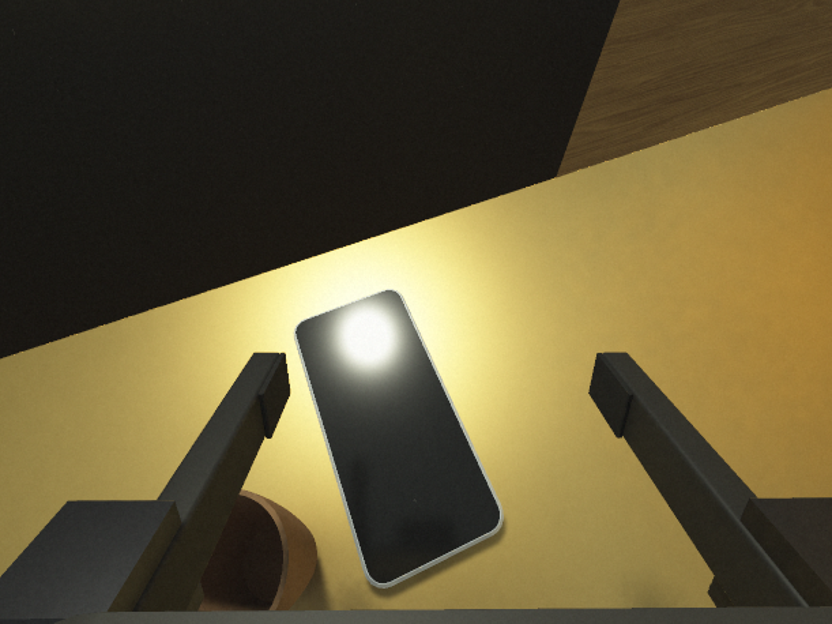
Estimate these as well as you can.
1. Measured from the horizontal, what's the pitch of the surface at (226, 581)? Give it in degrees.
82 deg.
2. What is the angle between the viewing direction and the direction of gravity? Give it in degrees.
28 deg.
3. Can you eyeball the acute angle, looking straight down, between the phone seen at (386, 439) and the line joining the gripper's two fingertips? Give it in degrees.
67 deg.
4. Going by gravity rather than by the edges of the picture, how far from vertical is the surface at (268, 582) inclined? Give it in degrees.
90 deg.
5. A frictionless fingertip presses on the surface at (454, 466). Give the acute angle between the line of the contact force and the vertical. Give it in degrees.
0 deg.
